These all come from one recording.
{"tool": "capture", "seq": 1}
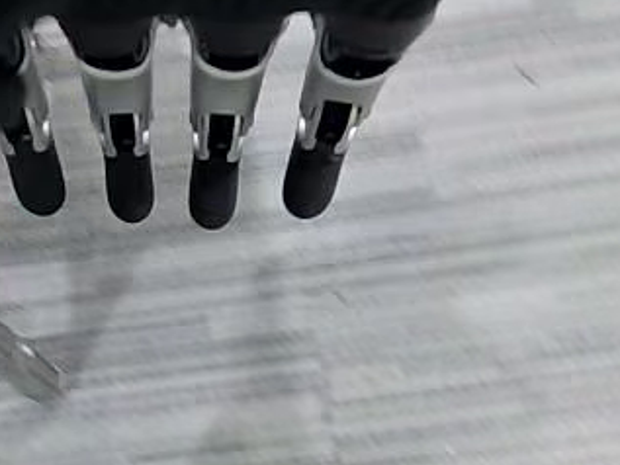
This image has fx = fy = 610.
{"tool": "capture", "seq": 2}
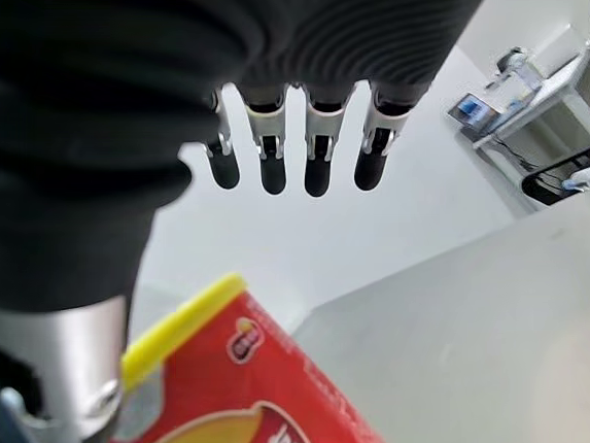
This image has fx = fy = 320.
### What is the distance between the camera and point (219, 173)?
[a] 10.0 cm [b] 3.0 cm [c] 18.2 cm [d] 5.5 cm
[c] 18.2 cm

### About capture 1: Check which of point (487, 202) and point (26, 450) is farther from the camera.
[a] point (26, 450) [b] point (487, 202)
[b] point (487, 202)

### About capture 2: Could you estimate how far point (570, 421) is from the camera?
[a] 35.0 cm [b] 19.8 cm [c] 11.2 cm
[b] 19.8 cm

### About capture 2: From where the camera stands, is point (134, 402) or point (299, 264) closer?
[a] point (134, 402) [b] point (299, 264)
[a] point (134, 402)

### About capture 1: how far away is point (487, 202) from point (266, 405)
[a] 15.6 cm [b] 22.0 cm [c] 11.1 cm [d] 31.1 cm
[d] 31.1 cm

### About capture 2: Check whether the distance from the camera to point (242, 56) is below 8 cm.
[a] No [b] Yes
[b] Yes

